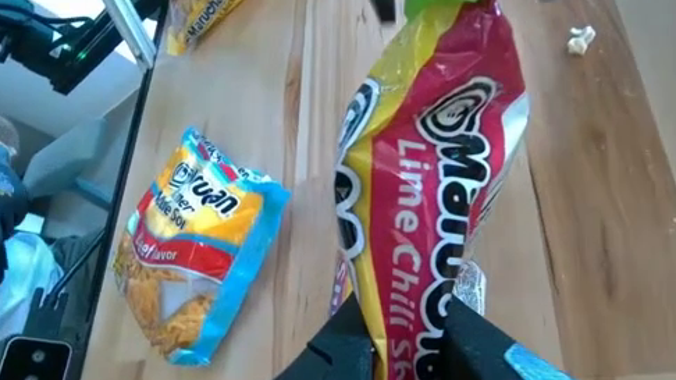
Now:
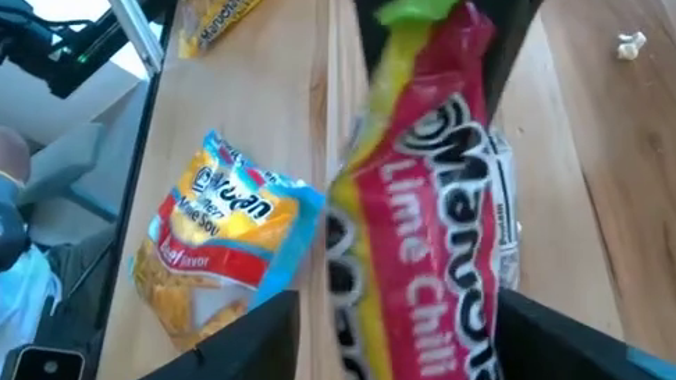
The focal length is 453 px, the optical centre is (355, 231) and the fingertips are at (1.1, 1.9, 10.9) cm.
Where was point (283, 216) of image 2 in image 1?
[248, 211]
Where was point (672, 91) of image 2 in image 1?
[617, 85]
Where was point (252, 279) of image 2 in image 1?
[217, 272]
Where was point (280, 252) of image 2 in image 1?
[244, 247]
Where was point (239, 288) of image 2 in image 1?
[206, 282]
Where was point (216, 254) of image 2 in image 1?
[183, 247]
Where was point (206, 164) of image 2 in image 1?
[184, 160]
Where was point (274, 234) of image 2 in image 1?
[239, 229]
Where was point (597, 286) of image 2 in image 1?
[536, 281]
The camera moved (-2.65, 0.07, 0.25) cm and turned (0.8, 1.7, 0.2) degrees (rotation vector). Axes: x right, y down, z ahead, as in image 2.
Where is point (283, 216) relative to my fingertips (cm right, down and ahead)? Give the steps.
In image 1: (248, 211)
Lens distortion: small
With the camera's turn undone = (248, 211) rotated by (-0.8, -1.7, -0.2) degrees = (234, 218)
Parallax in x = 234 - 283 = -49 px
Pixels from centre = 234 - 355 = -121 px
Depth = (focal length * move right - pixels from centre * move ahead) / parallax = (453 * (-2.65) - (-121) * 0.25) / (-49) = (-1200.45 - (-30.25)) / (-49) = -1170.2 / (-49) = 23.9 cm
Right of the camera = (x - centre x) * depth / focal length = (283 - 355) * 23.9 / 453 = -3.8 cm
Down from the camera = (y - centre y) * depth / focal length = (216 - 231) * 23.9 / 453 = -0.8 cm
From the fingertips = (right, down, depth) - fingertips = (-3.8, -0.8, 23.9) - (1.1, 1.9, 10.9) = (-4.9, -2.7, 13.0) cm
Between the fingers? no
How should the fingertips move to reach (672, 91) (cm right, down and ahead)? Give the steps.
In image 1: (617, 85)
Lens distortion: small
With the camera's turn undone = (617, 85) rotated by (-0.8, -1.7, -0.2) degrees = (598, 93)
Parallax in x = 598 - 672 = -74 px
Pixels from centre = 598 - 355 = 243 px
Depth = (focal length * move right - pixels from centre * move ahead) / parallax = (453 * (-2.65) - 243 * 0.25) / (-74) = (-1200.45 - 60.75) / (-74) = -1261.2 / (-74) = 17.0 cm
Right of the camera: about 12.1 cm
Down from the camera: about -5.3 cm
From the fingertips = (right, down, depth) - fingertips = (12.1, -5.3, 17.0) - (1.1, 1.9, 10.9) = (11.0, -7.2, 6.1) cm
Between the fingers? no
